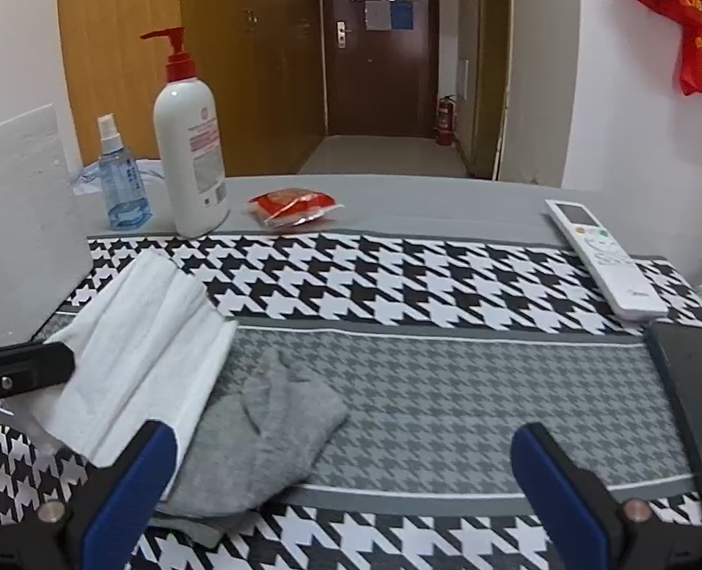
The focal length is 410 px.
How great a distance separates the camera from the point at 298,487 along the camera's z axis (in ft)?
0.528

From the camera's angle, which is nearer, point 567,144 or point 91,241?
point 91,241

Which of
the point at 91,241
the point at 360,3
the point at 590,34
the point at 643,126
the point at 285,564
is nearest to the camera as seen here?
the point at 285,564

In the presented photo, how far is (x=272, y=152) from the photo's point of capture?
7.370 ft

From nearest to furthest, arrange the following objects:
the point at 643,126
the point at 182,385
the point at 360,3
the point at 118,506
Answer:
1. the point at 118,506
2. the point at 182,385
3. the point at 643,126
4. the point at 360,3

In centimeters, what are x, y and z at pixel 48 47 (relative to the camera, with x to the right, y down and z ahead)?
(-117.3, -96.1, 105.2)

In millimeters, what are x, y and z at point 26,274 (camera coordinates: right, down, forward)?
(-246, -12, 237)

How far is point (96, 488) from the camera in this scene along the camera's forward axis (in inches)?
2.67

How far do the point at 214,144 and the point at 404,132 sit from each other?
3.614 meters

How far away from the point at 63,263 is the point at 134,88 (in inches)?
52.25

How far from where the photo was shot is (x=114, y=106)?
1.282 meters

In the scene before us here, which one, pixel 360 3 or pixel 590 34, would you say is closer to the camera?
pixel 590 34

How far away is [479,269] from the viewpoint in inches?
12.03

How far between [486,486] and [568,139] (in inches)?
48.94

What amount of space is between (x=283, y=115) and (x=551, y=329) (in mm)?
2477

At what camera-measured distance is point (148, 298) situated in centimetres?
18.8

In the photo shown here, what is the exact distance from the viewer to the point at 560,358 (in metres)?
0.221

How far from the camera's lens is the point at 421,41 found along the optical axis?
3.147 metres

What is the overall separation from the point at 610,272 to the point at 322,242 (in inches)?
9.37

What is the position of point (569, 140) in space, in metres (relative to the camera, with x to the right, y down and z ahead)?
(0.682, -0.461, 1.083)

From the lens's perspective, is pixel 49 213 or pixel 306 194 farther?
pixel 306 194

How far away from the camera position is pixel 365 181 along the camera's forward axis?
466mm

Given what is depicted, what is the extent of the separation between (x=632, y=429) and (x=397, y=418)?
0.133 meters
